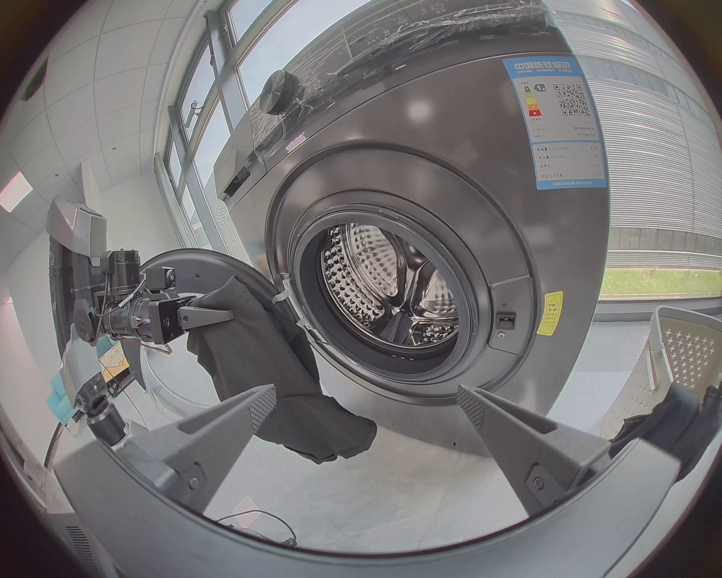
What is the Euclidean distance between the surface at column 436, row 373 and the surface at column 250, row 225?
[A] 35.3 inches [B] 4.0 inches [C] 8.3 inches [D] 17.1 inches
D
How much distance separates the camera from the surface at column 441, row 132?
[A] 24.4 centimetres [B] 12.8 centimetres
B
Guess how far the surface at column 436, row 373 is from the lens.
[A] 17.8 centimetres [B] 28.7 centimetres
B
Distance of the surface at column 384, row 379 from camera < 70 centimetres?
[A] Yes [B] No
A
